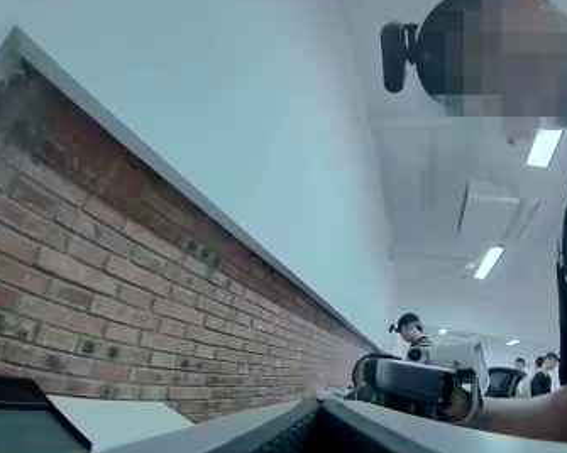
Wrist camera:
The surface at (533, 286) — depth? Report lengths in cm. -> around 318.6 cm
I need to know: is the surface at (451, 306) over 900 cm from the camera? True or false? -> false
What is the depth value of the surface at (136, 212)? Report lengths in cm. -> around 73.5 cm
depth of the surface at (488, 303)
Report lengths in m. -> around 3.641 m
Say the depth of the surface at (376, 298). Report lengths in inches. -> around 118.3 in
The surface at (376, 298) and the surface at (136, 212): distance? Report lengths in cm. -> around 294.7 cm
